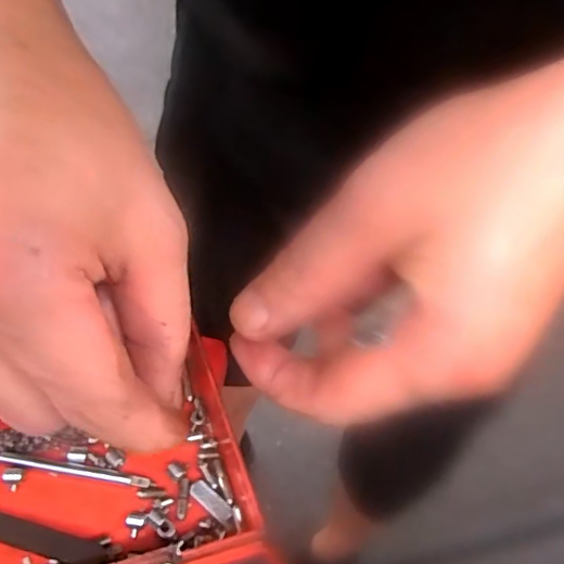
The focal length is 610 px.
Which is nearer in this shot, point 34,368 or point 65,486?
point 34,368

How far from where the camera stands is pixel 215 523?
0.644ft

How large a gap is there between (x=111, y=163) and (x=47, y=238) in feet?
0.100

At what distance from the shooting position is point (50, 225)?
148mm

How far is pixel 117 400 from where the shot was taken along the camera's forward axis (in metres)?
0.163

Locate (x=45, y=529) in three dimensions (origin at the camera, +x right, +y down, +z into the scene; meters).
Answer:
(-0.078, 0.082, 0.190)

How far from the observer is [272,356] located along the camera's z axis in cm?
21.1

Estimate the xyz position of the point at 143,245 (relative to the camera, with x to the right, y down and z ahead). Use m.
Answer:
(-0.041, -0.010, 0.181)

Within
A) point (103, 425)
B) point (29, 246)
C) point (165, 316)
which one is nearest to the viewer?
point (29, 246)

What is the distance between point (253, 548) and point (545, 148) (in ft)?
0.461

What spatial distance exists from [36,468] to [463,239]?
15.7cm

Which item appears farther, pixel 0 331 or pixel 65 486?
pixel 65 486

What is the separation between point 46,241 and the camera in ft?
0.478

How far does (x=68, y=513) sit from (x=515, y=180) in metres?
0.172

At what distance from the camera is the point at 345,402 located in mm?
188

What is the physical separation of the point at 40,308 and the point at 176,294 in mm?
55

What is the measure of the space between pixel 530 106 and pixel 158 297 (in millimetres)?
119

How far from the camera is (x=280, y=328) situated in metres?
0.203

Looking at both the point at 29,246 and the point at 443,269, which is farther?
the point at 443,269

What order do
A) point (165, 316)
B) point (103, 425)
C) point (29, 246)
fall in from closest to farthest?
1. point (29, 246)
2. point (103, 425)
3. point (165, 316)

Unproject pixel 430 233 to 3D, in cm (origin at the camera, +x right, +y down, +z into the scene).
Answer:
(4.1, -1.3, 17.6)

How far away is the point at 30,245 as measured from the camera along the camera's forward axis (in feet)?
0.472

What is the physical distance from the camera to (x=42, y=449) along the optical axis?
209 millimetres
